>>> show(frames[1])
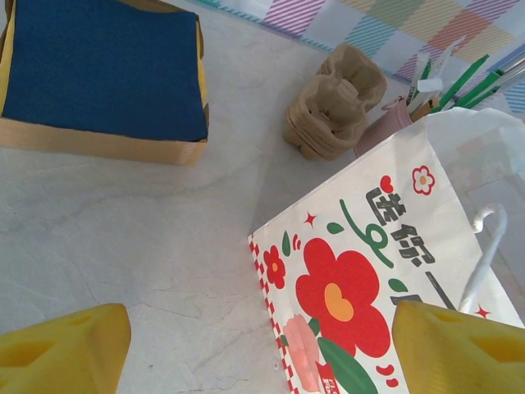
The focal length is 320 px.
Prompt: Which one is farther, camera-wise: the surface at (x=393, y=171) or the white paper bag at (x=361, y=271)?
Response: white paper bag at (x=361, y=271)

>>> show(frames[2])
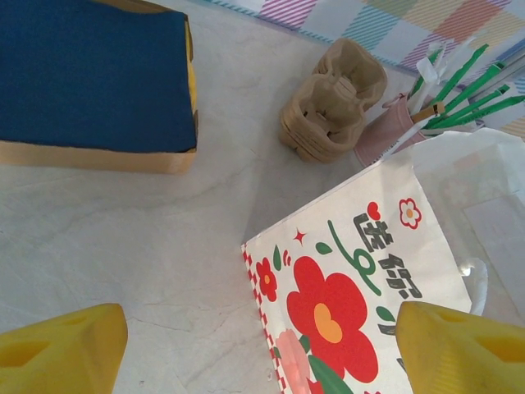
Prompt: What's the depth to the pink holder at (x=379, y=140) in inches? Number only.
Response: 19.8

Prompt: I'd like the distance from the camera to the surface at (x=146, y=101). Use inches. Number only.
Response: 14.6

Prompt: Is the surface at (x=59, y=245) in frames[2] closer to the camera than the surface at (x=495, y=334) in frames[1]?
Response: no

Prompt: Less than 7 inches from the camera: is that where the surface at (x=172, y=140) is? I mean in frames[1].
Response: no

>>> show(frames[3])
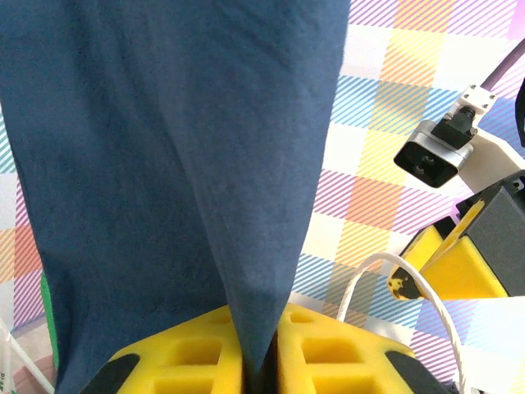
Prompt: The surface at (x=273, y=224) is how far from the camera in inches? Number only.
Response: 2.5

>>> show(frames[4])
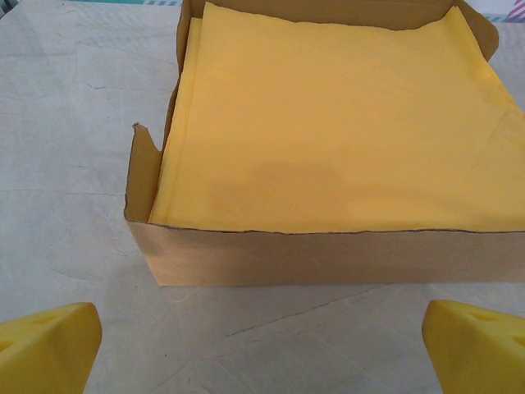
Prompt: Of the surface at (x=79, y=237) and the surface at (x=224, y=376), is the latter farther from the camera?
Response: no

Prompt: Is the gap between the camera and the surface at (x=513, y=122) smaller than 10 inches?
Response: yes

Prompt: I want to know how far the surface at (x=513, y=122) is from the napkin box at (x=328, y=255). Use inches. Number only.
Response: 6.1

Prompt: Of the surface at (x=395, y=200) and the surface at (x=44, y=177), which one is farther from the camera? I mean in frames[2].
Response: surface at (x=44, y=177)

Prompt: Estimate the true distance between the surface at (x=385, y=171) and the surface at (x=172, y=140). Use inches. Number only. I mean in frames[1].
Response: 8.9

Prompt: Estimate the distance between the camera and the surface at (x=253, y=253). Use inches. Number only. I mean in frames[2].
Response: 14.5

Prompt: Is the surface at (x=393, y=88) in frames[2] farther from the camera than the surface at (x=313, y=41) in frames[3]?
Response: yes

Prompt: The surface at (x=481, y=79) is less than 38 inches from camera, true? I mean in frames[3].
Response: yes

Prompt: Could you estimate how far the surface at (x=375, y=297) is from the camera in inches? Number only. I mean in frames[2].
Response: 8.5

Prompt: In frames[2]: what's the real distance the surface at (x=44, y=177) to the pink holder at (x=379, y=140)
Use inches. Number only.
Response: 17.8

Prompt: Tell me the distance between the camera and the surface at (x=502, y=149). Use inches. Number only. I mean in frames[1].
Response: 9.6

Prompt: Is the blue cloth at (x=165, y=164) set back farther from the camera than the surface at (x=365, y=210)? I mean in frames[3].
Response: no

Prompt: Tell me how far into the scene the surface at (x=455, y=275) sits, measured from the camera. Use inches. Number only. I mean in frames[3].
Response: 6.8

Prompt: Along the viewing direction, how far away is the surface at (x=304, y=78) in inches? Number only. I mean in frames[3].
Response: 2.4

